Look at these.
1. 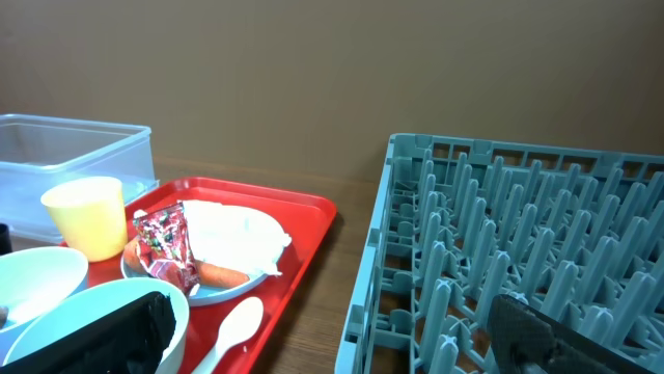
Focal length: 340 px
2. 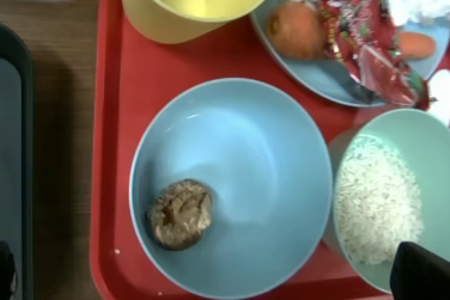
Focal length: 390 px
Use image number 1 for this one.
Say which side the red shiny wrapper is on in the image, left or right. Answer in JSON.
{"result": "left"}
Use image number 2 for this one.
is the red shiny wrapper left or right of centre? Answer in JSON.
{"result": "right"}
